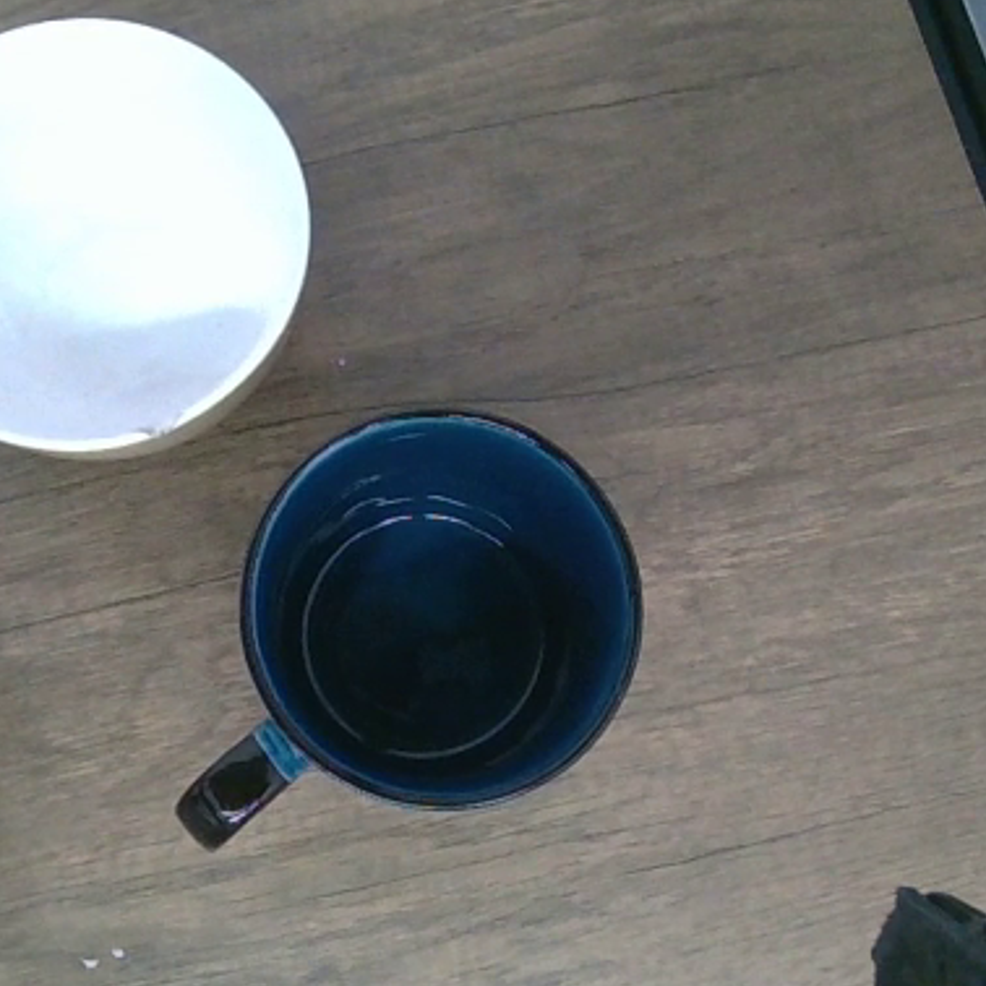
Determine the physical width of the dark blue mug.
A. 87 millimetres
B. 11 millimetres
C. 22 millimetres
D. 44 millimetres
A
Quick one: depth of the dark blue mug?
A. 529 millimetres
B. 304 millimetres
B
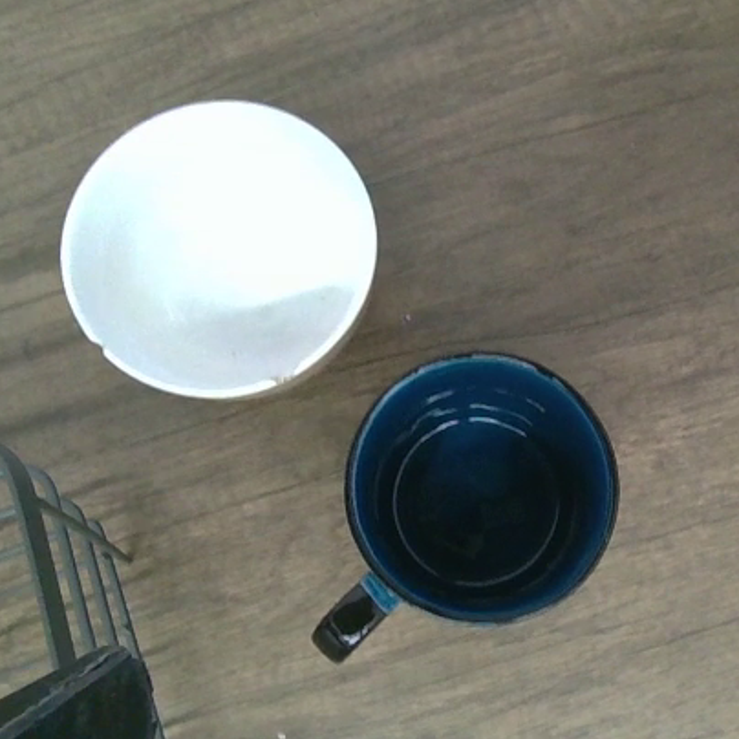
Quick one: depth of the dark blue mug?
A. 310 millimetres
B. 141 millimetres
A
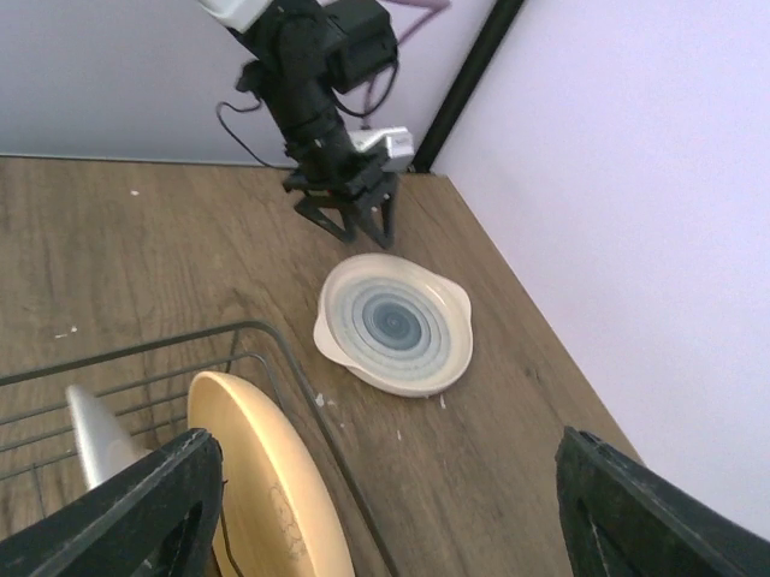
Quick one: depth of the plate seen at (x=394, y=319)?
A. 548 millimetres
B. 305 millimetres
A
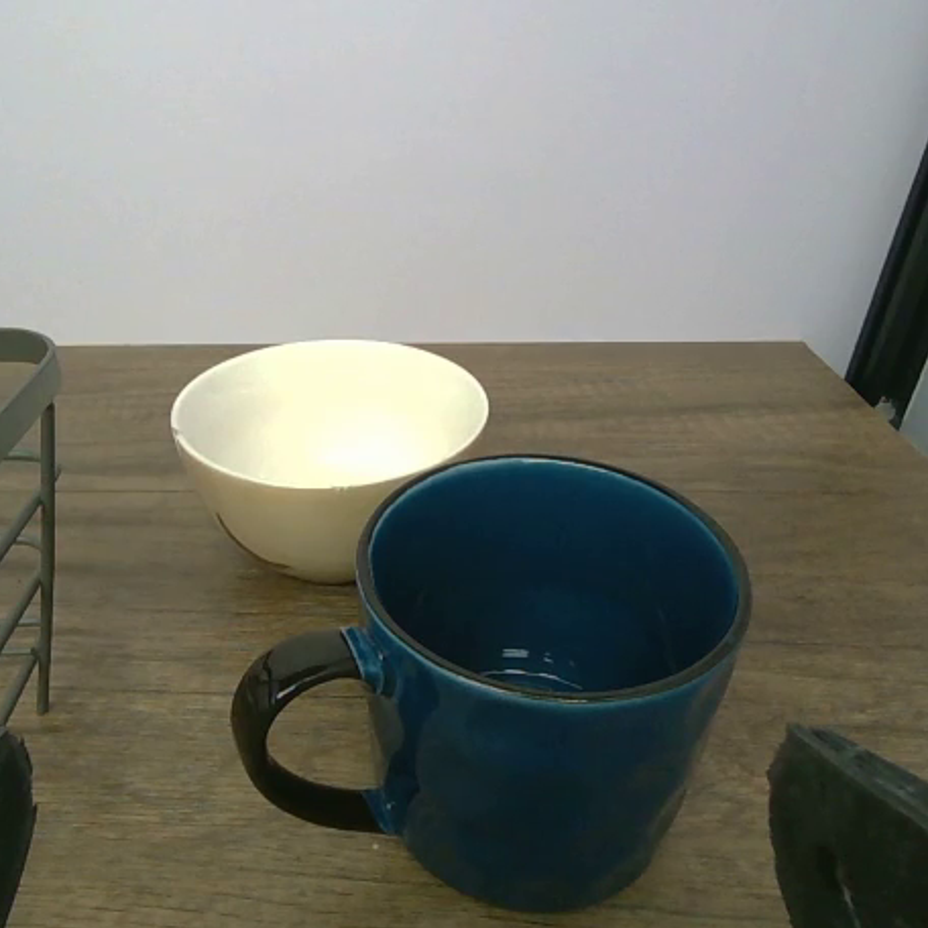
Quick one: depth of the glossy dark blue ceramic mug?
A. 251 millimetres
B. 464 millimetres
A
